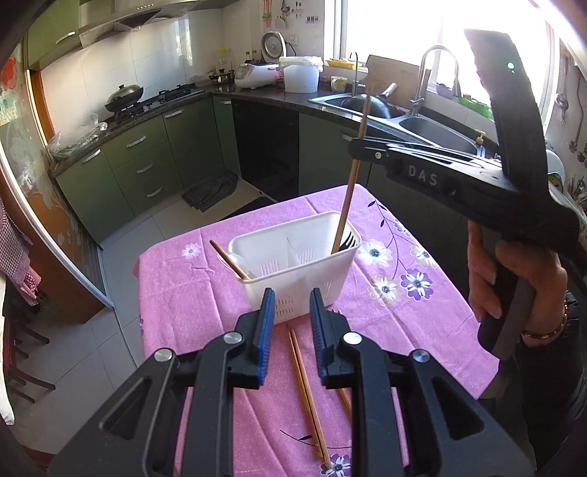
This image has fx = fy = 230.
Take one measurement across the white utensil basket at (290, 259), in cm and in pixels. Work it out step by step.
Physical size ≈ 12.9 cm
Edge pixels: (242, 283), (356, 251)
Size in pixels = √((356 - 242)² + (283 - 251)²) = 118 px
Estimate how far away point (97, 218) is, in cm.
119.7
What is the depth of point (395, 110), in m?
0.887
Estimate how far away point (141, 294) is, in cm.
37.1
